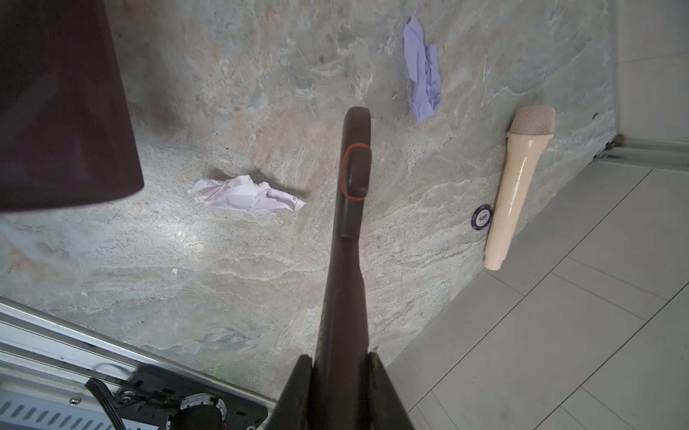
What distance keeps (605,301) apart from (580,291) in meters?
0.029

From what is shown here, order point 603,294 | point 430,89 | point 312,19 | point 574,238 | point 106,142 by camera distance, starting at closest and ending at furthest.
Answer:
1. point 106,142
2. point 312,19
3. point 430,89
4. point 603,294
5. point 574,238

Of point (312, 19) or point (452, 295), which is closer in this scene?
point (312, 19)

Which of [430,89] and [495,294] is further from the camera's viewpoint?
[495,294]

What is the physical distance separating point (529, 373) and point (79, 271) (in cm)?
60.2

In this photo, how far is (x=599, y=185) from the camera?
46.2cm

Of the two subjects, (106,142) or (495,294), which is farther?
(495,294)

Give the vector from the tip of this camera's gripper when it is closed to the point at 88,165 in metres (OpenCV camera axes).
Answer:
(-0.156, -0.092, 0.061)

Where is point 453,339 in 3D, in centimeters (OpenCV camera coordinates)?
(23.7, 19.6, 47.3)

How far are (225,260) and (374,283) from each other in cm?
21.1

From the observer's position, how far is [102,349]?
0.269 metres

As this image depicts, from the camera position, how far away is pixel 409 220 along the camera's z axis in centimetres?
34.5

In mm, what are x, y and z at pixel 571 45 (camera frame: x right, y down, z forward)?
(320, -235, 325)

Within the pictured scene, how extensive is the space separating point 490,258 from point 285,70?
0.404 metres

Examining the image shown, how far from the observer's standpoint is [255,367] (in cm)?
35.1

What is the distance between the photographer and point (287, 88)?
23.6 centimetres

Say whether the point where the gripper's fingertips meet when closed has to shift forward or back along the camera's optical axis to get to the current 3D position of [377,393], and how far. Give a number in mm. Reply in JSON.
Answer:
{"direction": "back", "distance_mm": 21}

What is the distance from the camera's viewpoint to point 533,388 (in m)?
0.369

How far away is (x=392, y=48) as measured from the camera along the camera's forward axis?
0.255 meters

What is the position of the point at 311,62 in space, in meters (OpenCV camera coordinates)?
(-0.020, -0.155, 0.234)

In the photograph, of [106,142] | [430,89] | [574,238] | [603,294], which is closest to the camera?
[106,142]

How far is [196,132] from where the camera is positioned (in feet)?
0.737

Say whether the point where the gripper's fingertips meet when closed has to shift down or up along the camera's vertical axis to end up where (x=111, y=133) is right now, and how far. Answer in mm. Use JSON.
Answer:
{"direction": "up", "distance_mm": 113}

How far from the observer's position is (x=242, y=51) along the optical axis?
0.702ft

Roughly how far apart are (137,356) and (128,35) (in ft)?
0.994

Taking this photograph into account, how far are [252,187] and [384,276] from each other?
0.227m

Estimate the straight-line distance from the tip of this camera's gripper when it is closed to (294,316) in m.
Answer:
0.258
